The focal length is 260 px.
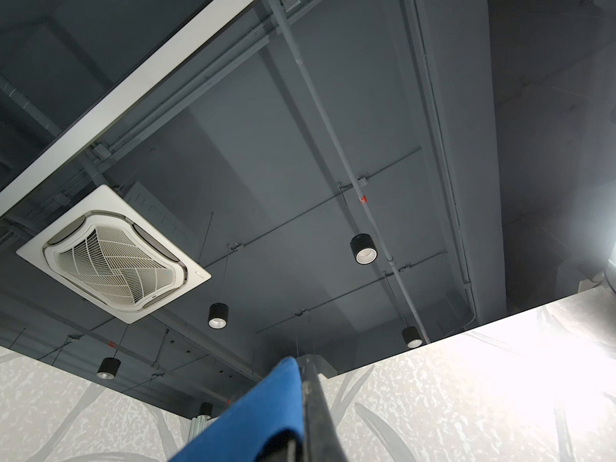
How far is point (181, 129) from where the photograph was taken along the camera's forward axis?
213.0 centimetres

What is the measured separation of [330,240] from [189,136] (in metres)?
1.80

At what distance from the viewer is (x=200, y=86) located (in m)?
1.60

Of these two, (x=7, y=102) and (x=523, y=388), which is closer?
(x=523, y=388)

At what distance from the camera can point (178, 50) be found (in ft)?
3.53

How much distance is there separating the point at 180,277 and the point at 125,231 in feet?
1.68

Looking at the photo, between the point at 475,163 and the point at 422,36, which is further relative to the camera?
the point at 475,163

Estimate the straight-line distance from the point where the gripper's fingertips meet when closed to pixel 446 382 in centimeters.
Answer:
60.1

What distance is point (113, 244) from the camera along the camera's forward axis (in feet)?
5.61

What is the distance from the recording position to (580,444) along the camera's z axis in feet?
1.43

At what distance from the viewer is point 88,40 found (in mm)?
1781

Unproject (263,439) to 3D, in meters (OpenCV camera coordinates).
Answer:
(-0.012, 0.053, 0.070)

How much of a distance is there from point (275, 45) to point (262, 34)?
0.47 meters

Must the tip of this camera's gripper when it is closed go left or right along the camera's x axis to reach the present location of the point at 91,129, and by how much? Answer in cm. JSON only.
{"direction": "left", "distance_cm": 106.3}

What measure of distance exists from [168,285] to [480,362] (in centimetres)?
206.4

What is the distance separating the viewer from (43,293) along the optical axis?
2459mm

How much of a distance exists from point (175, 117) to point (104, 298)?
1485 mm

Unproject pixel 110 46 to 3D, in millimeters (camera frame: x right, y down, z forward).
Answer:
(-1457, -1269, 1820)

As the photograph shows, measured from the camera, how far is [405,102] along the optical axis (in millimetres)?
2216

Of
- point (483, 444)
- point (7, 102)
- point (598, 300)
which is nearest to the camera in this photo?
point (483, 444)

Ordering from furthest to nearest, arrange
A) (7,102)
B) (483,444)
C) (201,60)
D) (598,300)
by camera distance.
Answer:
(7,102) → (201,60) → (598,300) → (483,444)

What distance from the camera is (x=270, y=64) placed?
1.95 meters

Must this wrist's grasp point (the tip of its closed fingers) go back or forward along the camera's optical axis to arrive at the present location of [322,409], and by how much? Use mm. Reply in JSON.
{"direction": "back", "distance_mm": 20}

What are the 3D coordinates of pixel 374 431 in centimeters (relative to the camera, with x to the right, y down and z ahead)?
(13.9, 39.9, 56.3)

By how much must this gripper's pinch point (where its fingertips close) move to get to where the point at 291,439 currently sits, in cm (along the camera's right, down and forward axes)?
(0.2, -0.1, -2.8)

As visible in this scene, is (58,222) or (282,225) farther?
(282,225)

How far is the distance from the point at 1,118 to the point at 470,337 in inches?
132.37
